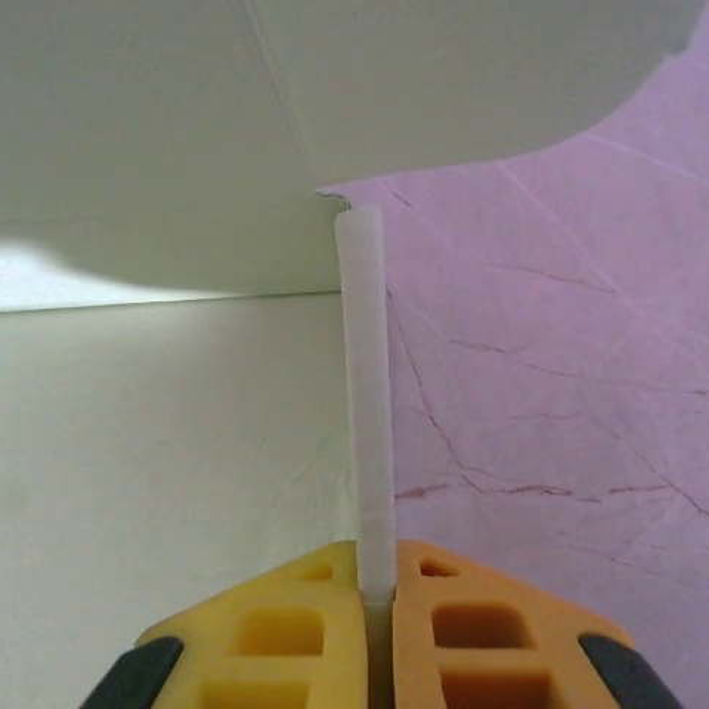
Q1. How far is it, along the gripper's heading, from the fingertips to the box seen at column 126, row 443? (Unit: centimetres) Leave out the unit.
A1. 3.8

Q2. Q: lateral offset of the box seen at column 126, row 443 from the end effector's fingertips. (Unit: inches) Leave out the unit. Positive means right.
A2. -2.2

